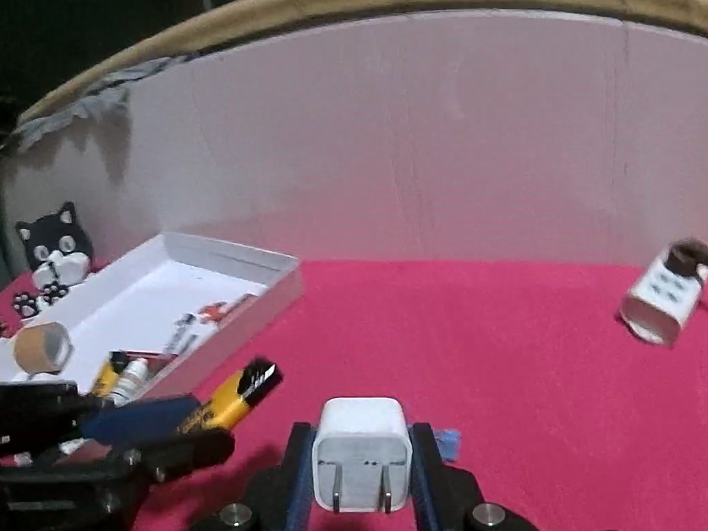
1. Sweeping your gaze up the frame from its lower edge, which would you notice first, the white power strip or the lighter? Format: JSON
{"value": "the lighter"}
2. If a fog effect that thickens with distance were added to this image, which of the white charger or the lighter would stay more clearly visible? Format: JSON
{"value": "the white charger"}
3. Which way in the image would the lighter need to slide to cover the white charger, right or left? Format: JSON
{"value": "right"}
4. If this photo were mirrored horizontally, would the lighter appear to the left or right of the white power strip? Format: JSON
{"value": "right"}
